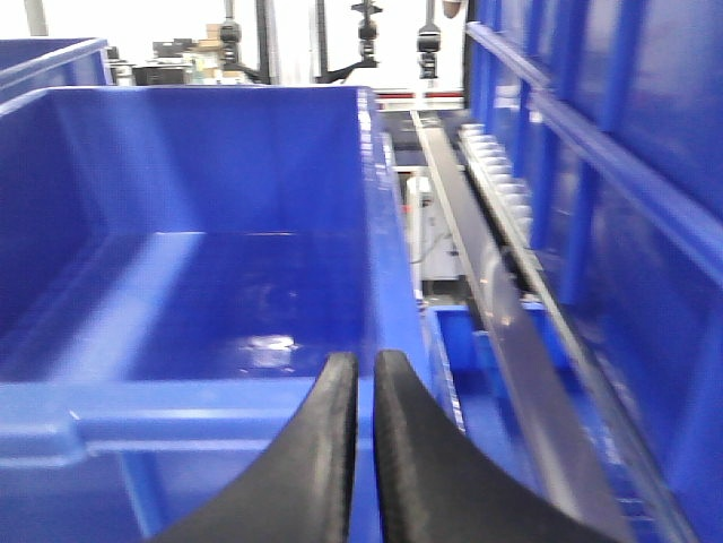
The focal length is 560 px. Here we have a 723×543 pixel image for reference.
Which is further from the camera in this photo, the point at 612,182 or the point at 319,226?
the point at 319,226

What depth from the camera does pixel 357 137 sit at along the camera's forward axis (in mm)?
612

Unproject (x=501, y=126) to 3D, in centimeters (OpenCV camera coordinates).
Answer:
(22.0, -20.0, 88.4)

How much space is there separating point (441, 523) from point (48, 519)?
0.209 m

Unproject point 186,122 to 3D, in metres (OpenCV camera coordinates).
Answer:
(-0.187, -0.140, 0.603)

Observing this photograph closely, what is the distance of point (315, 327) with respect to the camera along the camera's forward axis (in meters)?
0.505

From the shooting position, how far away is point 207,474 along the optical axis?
200 millimetres

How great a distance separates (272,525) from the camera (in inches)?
2.37

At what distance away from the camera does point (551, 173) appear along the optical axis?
55.8 centimetres

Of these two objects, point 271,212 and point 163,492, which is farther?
point 271,212

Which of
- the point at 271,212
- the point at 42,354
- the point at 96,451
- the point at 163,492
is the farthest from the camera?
the point at 271,212

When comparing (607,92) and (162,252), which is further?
(162,252)

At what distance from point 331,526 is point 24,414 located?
163 millimetres

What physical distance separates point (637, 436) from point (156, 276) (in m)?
0.459

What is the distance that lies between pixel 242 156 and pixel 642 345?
435 millimetres

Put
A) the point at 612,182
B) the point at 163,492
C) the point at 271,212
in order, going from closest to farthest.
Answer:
the point at 163,492
the point at 612,182
the point at 271,212

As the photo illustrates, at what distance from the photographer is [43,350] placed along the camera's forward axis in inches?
18.81

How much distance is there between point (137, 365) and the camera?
460 millimetres

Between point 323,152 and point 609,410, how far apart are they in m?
0.379

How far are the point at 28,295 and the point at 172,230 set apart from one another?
176mm

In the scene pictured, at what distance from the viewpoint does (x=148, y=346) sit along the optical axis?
0.482 m

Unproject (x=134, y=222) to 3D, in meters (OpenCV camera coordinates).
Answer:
(-0.265, -0.036, 0.659)

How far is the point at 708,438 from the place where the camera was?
29.8 cm
